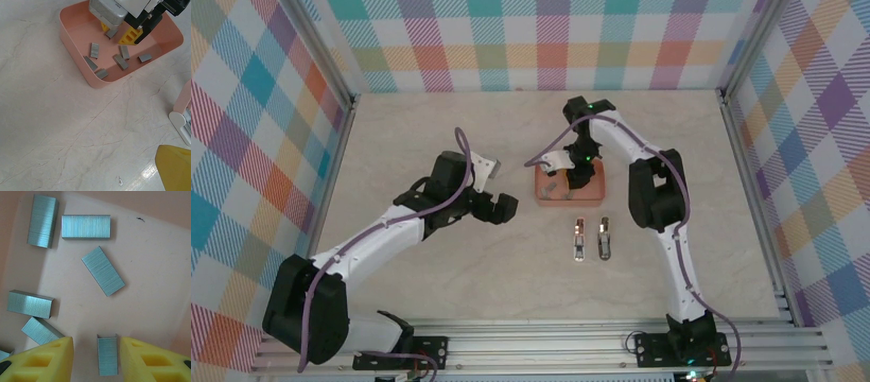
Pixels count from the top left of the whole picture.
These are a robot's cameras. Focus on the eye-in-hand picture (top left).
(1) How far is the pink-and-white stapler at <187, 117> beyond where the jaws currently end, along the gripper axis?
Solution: 132 millimetres
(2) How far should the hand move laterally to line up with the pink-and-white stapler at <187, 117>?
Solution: right by 172 millimetres
